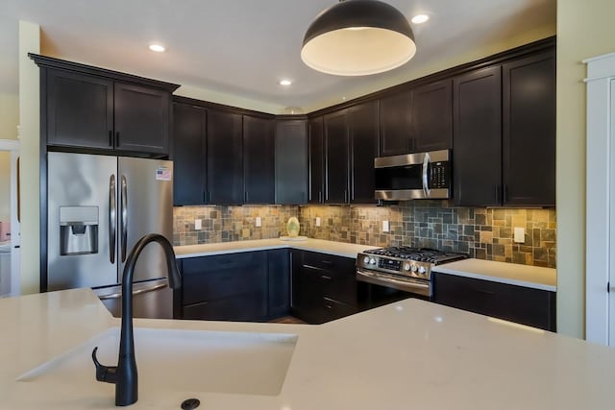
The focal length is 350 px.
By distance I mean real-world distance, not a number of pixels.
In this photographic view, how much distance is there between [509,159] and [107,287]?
10.2ft

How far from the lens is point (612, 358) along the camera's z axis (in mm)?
1032

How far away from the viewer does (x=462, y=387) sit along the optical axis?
34.4 inches

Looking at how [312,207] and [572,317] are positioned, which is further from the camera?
[312,207]

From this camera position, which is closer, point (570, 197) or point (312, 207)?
point (570, 197)

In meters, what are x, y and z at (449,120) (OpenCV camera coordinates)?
(1.14, -0.68, 2.84)

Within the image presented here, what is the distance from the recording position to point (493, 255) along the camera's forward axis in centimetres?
288

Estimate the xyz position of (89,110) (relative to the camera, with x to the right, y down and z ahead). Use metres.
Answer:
(-1.68, -0.73, 2.73)

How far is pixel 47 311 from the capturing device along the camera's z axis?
4.92ft

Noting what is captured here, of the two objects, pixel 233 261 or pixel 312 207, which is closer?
pixel 233 261

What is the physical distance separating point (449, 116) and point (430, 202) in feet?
2.82

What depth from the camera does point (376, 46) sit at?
149cm

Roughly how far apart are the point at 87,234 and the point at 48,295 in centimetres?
98

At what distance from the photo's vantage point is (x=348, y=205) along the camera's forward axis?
387 centimetres

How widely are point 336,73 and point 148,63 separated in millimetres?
2370

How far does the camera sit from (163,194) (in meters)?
3.00

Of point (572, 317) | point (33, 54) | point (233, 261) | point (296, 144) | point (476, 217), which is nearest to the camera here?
point (572, 317)

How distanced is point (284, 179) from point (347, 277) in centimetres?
148

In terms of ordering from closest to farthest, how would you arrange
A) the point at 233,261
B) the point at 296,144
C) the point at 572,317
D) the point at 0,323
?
the point at 0,323
the point at 572,317
the point at 233,261
the point at 296,144

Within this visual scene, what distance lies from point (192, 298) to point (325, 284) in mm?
1296

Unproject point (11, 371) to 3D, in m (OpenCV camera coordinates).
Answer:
(-0.83, 0.46, 0.99)

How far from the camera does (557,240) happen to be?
6.78ft

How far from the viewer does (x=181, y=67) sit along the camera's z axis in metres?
3.27
